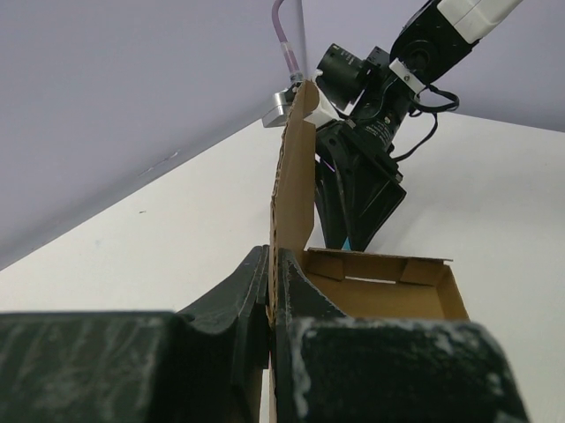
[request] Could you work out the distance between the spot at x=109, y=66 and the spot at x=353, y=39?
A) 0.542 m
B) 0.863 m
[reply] A)
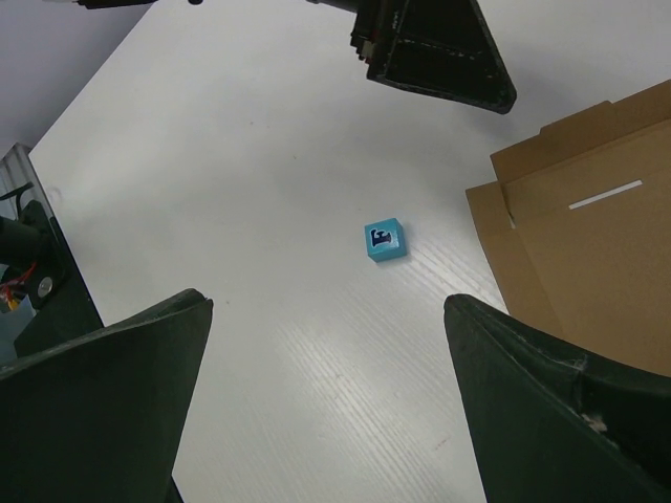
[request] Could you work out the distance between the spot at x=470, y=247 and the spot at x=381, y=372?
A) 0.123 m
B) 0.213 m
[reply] A)
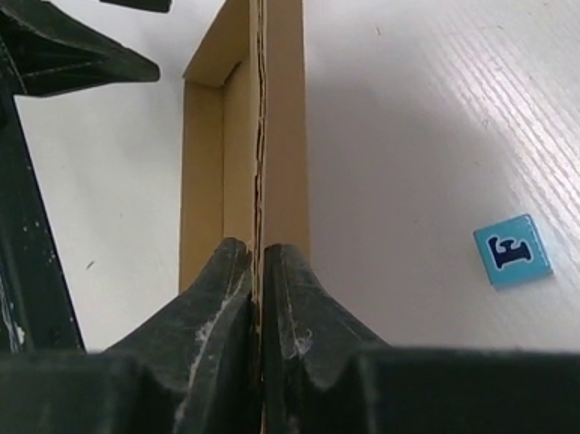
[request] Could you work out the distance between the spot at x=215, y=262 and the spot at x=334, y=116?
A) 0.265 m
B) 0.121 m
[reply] A)
